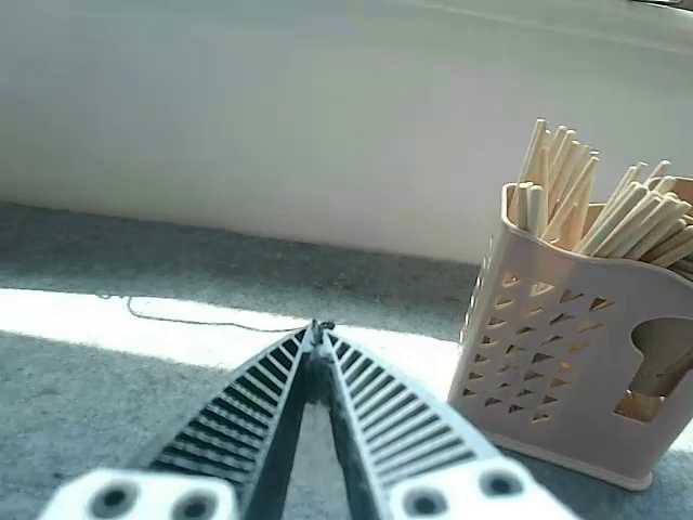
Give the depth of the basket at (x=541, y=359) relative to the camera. 29.5 centimeters
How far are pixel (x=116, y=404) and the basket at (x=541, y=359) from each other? 27.2 centimeters
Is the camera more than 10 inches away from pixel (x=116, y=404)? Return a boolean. true
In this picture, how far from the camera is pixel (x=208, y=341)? 38.3 centimeters
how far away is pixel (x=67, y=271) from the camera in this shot 43.6 centimeters
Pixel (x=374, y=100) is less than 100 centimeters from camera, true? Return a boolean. true
